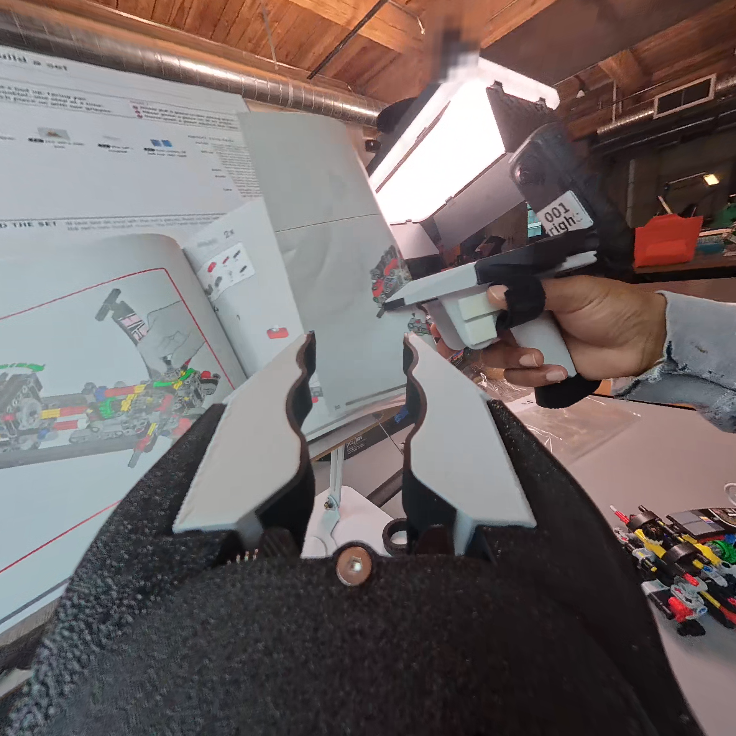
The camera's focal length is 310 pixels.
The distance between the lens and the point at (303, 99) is 114.2 inches.
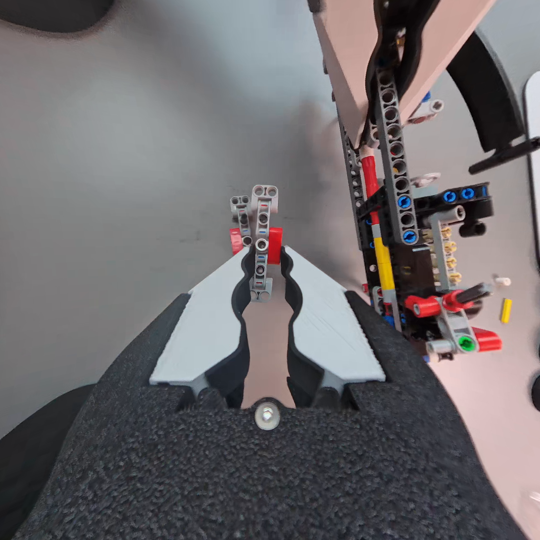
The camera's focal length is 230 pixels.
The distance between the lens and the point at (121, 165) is 6.6 inches.
